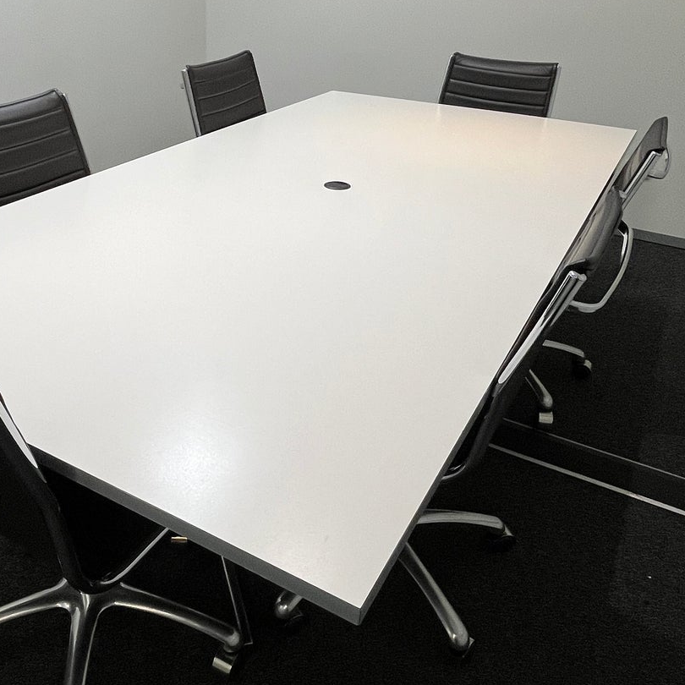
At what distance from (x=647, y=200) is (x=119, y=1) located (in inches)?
111

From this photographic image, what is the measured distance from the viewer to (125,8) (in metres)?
3.59

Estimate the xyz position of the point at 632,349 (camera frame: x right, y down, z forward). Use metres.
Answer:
(1.04, 0.02, 2.78)

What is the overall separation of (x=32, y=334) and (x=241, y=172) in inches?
39.6

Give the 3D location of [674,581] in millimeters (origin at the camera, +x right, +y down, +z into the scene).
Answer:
(766, 558, 1828)

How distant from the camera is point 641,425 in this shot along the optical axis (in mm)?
2367

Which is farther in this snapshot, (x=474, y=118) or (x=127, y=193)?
(x=474, y=118)

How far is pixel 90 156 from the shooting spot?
12.0 feet

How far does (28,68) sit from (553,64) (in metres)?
2.30

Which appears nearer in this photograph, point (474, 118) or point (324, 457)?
point (324, 457)

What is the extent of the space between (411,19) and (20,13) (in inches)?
76.5

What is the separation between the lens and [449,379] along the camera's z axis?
1.13 meters

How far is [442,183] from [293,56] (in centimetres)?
247

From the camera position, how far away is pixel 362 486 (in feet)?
2.96

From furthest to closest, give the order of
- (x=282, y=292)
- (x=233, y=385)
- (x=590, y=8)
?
(x=590, y=8) > (x=282, y=292) > (x=233, y=385)

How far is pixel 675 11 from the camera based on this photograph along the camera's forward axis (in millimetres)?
3293

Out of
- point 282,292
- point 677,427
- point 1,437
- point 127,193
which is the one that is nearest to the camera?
point 1,437

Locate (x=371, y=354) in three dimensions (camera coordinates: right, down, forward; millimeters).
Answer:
(43, 19, 1182)

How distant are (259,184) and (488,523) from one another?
3.40ft

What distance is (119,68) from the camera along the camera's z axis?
3.68 metres

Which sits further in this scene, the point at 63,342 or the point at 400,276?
the point at 400,276

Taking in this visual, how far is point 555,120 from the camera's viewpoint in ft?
9.33

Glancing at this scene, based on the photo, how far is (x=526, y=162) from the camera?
7.41 feet
